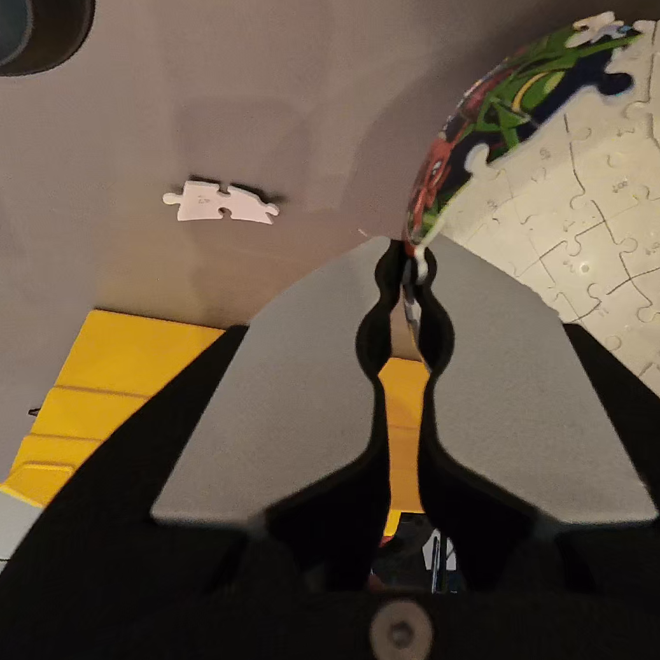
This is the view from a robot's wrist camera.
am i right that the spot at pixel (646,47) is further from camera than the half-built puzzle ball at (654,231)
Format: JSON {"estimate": false}
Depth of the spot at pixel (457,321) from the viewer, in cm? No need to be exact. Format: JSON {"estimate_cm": 9}
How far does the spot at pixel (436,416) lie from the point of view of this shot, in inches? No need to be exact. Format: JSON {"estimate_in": 3}
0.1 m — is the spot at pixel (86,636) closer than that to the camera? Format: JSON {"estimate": true}
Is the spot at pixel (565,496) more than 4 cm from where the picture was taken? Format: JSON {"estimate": true}
